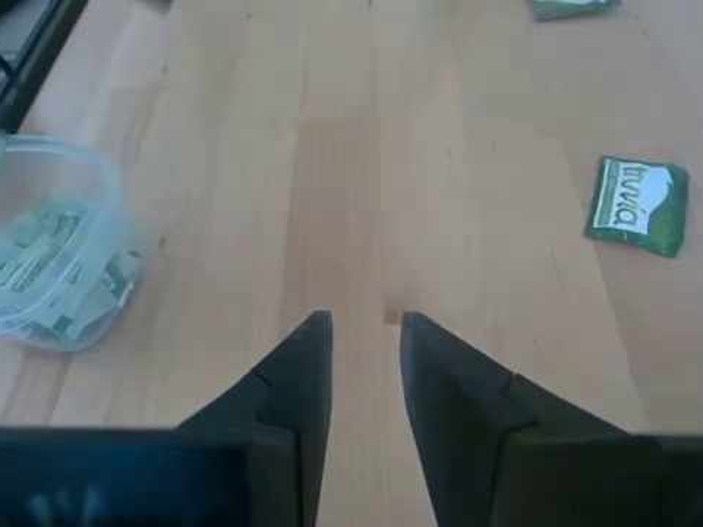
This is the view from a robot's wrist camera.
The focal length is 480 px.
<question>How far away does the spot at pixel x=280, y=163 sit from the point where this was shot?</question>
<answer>It's 25.8 cm away.</answer>
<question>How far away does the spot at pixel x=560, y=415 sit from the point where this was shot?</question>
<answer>It's 6.4 cm away.</answer>
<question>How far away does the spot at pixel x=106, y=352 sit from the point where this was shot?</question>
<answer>It's 20.2 cm away.</answer>
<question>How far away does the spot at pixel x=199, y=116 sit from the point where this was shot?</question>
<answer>It's 28.3 cm away.</answer>
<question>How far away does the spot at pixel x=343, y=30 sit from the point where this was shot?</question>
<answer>It's 32.1 cm away.</answer>
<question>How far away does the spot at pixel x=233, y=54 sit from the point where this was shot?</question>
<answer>It's 31.5 cm away.</answer>
